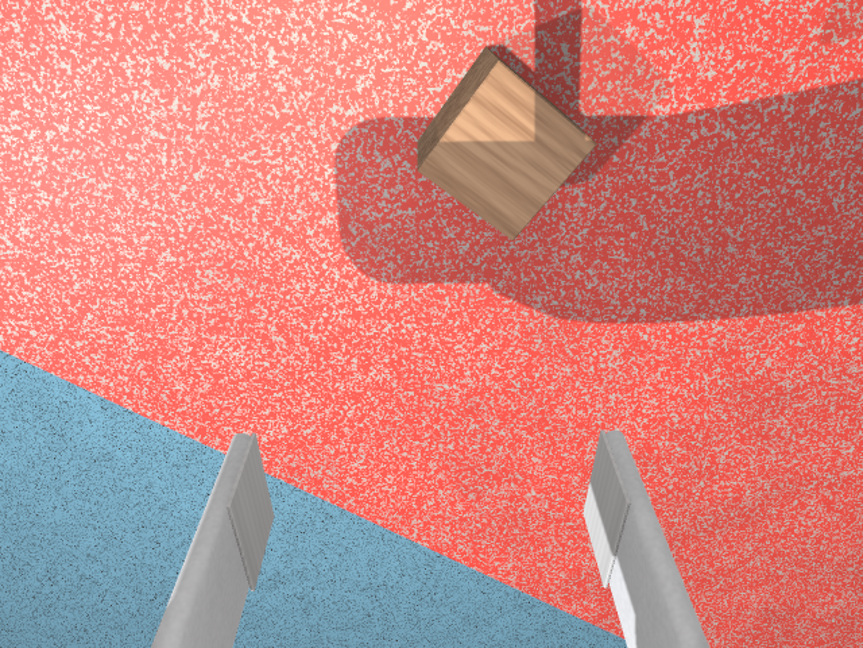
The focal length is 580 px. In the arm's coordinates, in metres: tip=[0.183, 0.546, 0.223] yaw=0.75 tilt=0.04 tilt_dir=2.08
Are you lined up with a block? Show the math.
Block: pixel (500, 146)
Spot straight below the gripper: (422, 160)
Error right in the image ≈ 0.031 m
Error up in the image ≈ 0.019 m
Image right, in the arm's axes = (cos(yaw), sin(yaw)) = (cos(0.75), sin(0.75)) = (0.732, 0.682)
Image up, in the arm's axes = (-sin(yaw), cos(yaw)) = (-0.682, 0.732)
Move = error right · image right + error up · image up = 0.031 · (0.732, 0.682) + 0.019 · (-0.682, 0.732) = (0.010, 0.035) m
Target = tip + move = (0.183, 0.546) + (0.010, 0.035) = (0.193, 0.581) m
Length of the move = √(0.010² + 0.035²) = 0.036 m
Lined up (within 0.02 m)? 0.036 ≥ 0.02, so no
